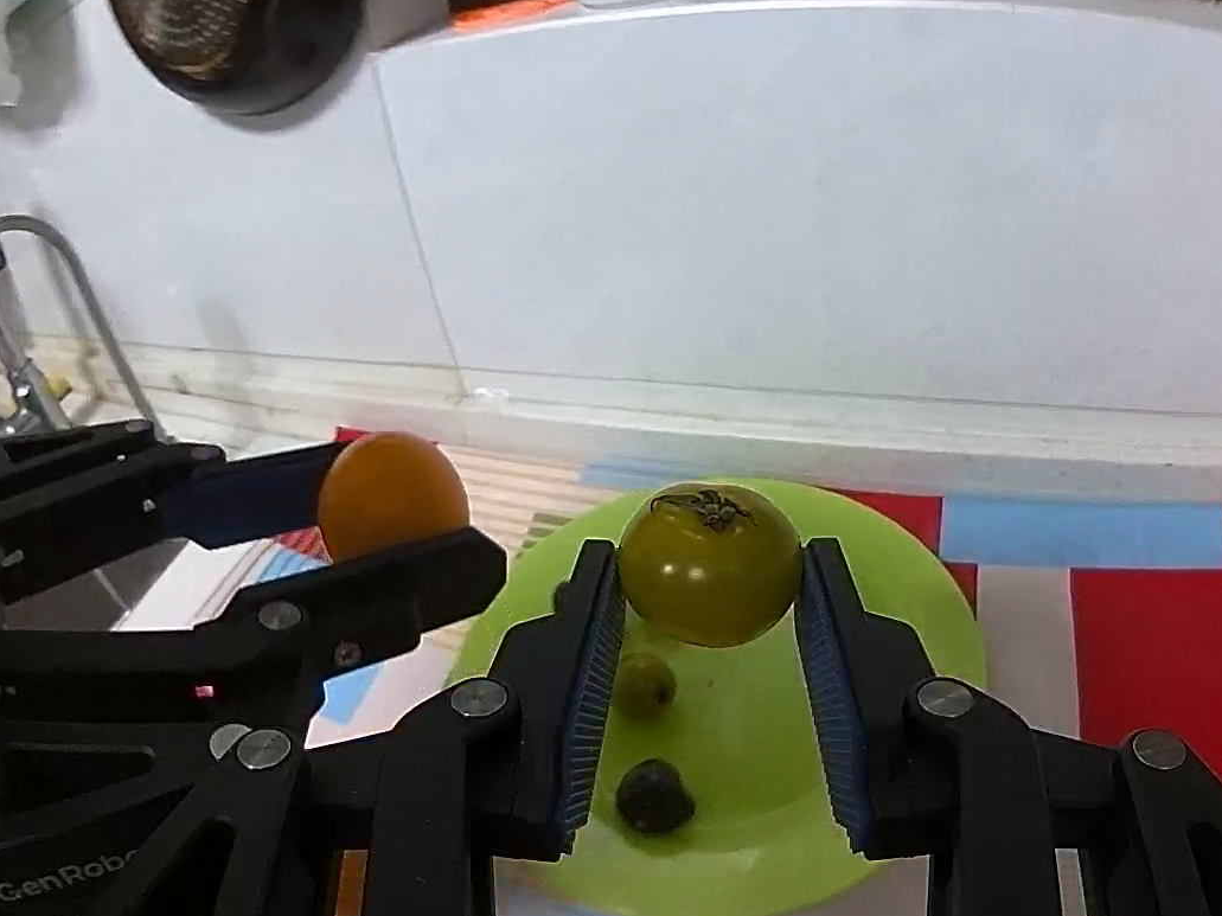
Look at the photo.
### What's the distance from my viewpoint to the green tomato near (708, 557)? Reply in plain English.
Maybe 10.2 cm.

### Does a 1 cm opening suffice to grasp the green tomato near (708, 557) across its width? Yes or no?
No

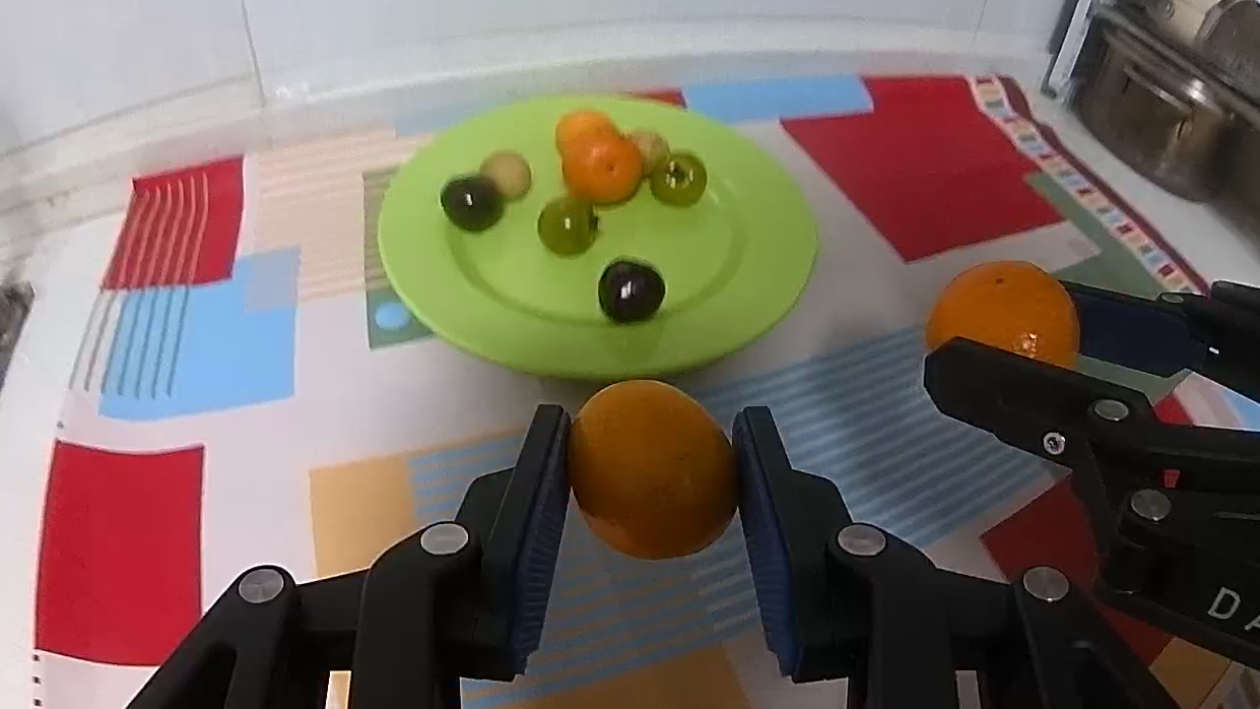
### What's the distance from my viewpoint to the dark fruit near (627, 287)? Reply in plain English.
Maybe 25.3 cm.

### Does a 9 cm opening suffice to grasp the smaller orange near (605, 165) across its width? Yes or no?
Yes

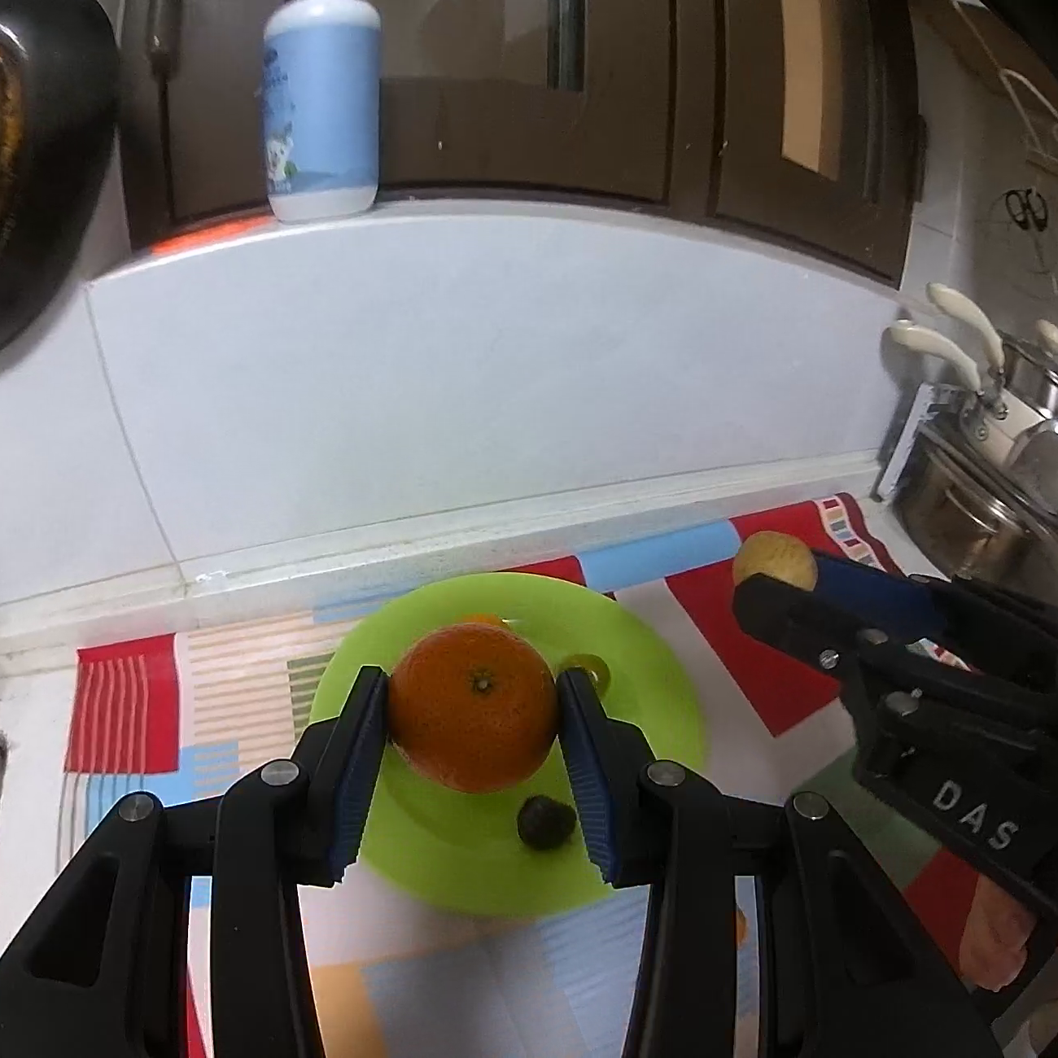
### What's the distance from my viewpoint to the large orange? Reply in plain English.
Maybe 10.1 cm.

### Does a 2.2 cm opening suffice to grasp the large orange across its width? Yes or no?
No

